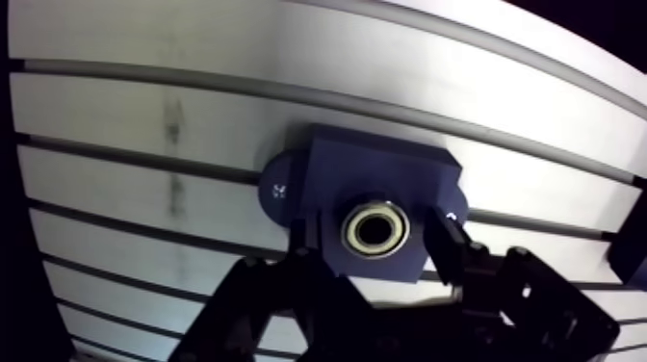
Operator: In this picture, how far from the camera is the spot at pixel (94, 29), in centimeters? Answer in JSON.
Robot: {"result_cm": 16.1}
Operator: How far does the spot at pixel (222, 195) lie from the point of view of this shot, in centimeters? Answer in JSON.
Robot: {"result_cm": 20.6}
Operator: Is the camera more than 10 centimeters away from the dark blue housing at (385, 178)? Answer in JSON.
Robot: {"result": true}
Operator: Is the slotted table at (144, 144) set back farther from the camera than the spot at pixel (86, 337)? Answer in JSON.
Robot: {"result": false}
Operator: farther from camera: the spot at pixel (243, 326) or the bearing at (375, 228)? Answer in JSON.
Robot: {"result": "bearing at (375, 228)"}
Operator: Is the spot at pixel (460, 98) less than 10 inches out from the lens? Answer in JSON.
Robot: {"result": true}
